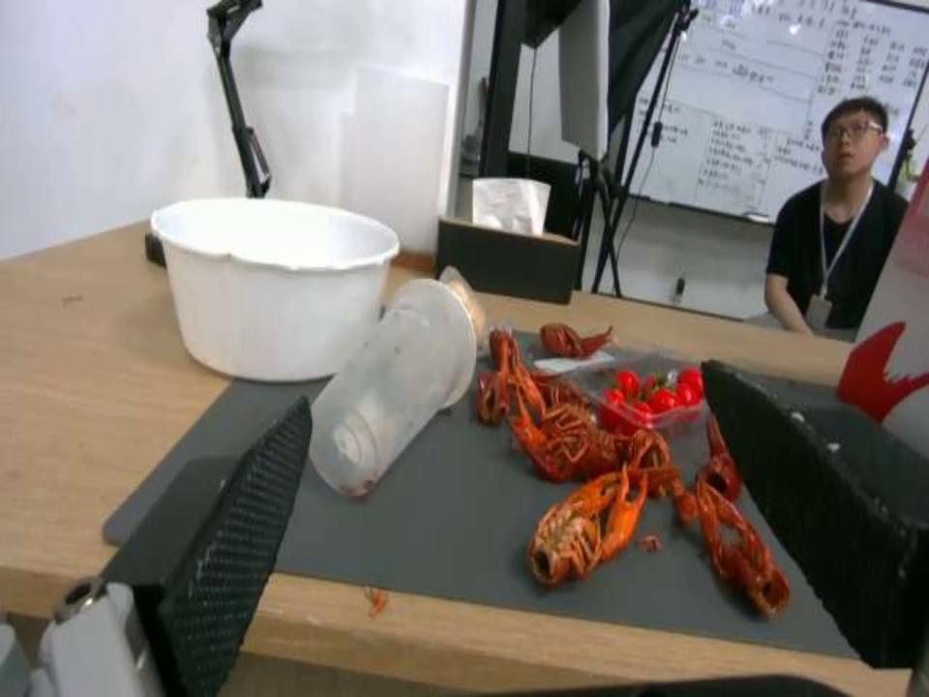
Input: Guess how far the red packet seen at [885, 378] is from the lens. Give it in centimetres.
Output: Approximately 53.9 cm.
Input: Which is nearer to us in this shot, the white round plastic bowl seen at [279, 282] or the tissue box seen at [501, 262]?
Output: It's the white round plastic bowl.
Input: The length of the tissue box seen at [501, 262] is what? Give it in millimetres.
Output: 228 mm, roughly.
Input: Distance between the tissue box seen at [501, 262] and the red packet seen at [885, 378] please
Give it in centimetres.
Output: Around 49.8 cm, point to point.
